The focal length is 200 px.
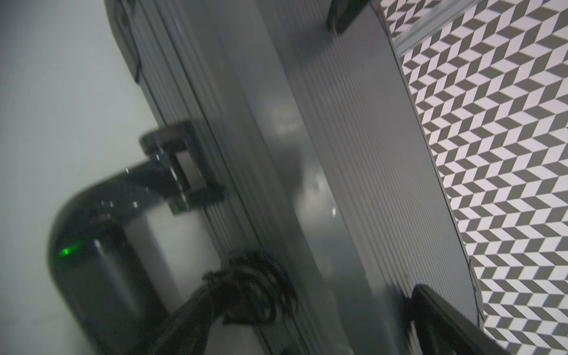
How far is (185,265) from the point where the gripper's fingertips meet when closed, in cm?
7.6

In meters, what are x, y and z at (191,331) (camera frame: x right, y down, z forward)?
(-0.039, 0.055, 0.078)

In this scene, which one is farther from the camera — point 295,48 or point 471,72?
point 471,72

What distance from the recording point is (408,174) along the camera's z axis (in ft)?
0.484

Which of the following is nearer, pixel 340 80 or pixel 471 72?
pixel 340 80

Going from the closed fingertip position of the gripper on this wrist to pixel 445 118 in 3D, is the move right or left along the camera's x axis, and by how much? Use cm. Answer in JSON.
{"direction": "right", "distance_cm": 36.4}

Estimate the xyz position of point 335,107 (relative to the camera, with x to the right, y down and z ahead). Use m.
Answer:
(0.021, -0.031, 0.089)

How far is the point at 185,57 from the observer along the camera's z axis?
7.3 centimetres

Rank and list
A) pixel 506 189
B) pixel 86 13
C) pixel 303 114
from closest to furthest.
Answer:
pixel 303 114 < pixel 86 13 < pixel 506 189

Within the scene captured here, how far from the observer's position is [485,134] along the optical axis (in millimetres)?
427

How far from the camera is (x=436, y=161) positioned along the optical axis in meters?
0.489

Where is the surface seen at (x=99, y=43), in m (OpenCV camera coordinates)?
(-0.113, -0.076, 0.118)

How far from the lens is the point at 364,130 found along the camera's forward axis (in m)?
0.108

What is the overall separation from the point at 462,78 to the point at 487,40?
7.1 cm

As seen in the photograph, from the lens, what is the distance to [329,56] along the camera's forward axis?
96 millimetres

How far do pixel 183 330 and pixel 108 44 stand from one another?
0.507ft

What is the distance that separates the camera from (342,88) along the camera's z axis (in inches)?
3.87

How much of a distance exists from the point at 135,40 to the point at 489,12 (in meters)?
0.627

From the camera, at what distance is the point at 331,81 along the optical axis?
0.091 m

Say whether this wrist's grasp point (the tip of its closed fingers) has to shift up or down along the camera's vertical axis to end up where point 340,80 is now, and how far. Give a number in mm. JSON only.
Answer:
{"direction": "up", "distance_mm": 98}

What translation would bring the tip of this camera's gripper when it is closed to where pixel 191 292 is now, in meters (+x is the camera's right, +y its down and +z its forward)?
(-0.065, 0.013, 0.028)

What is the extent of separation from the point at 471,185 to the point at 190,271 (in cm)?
57.6

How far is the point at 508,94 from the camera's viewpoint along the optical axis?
39.8cm

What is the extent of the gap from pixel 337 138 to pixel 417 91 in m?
0.548

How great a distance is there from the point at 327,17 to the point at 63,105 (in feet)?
0.465

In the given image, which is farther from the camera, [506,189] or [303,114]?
[506,189]

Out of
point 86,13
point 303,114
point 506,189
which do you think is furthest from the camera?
point 506,189
